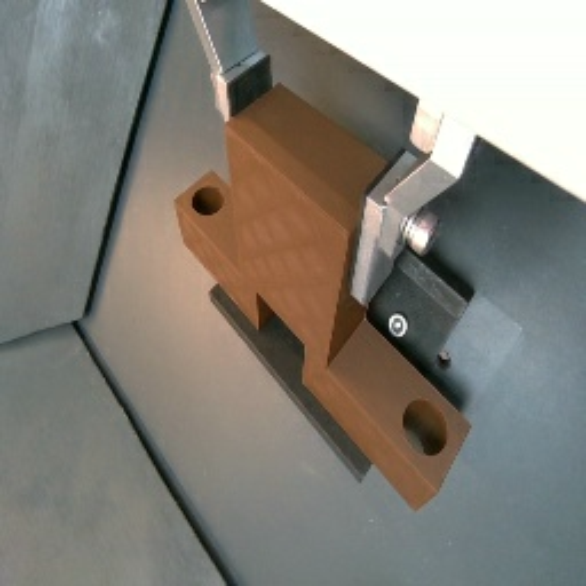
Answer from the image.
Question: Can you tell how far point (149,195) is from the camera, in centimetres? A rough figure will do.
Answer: Roughly 30 centimetres.

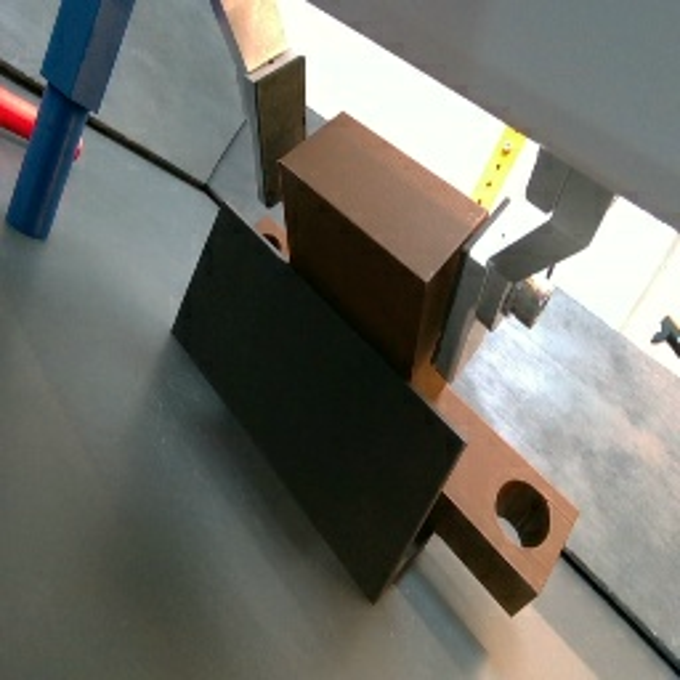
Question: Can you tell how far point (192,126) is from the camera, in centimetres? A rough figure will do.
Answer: Roughly 48 centimetres.

